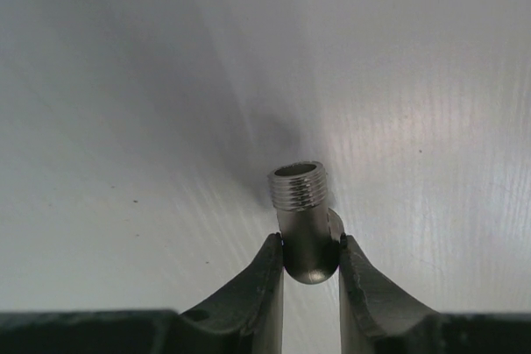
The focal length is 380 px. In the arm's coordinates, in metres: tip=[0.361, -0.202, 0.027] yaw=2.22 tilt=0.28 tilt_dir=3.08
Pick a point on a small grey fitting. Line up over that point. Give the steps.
Small grey fitting: pixel (311, 227)
Where the gripper would land: (313, 242)
Gap right in the image ≈ -0.002 m
Gap up in the image ≈ 0.016 m
Image right, in the arm's axes = (cos(yaw), sin(yaw)) = (cos(2.22), sin(2.22)) = (-0.605, 0.797)
Image up, in the arm's axes = (-sin(yaw), cos(yaw)) = (-0.797, -0.605)
Move = gap right · image right + gap up · image up = -0.002 · (-0.605, 0.797) + 0.016 · (-0.797, -0.605) = (-0.012, -0.011) m
New position = tip + move = (0.361, -0.202) + (-0.012, -0.011) = (0.349, -0.213) m
Length of the move = √((-0.012)² + (-0.011)²) = 0.016 m
Lined up already (within 0.02 m)? 0.016 < 0.02, so yes
